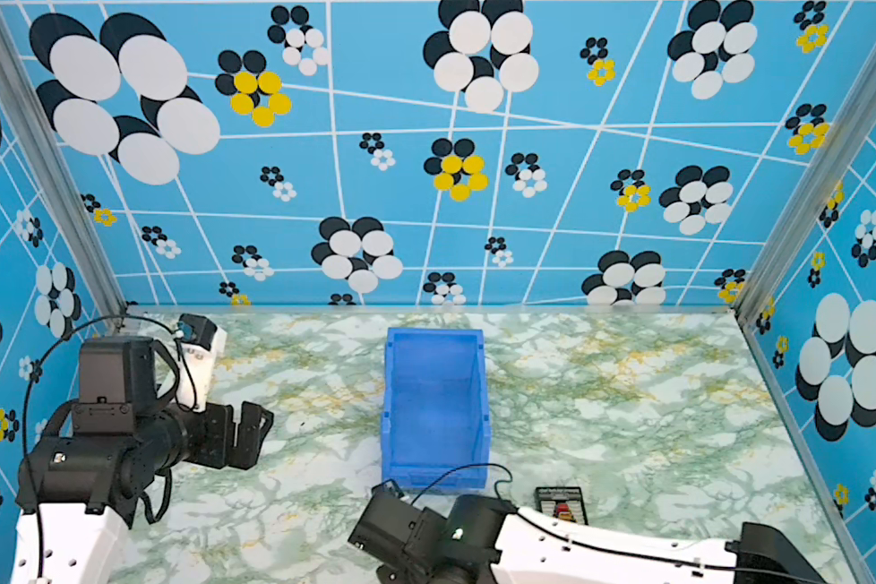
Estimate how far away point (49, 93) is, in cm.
92.6
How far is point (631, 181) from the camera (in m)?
1.063
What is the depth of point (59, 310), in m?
1.086
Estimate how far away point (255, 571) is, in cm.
91.5
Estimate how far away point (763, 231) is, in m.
1.125
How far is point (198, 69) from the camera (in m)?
0.923
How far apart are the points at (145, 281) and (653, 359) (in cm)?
92.7
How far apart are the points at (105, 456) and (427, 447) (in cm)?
60.6
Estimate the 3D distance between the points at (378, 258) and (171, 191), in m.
0.366
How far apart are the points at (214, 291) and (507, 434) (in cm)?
60.5
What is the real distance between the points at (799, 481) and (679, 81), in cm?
61.9
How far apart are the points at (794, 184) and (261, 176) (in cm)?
85.2
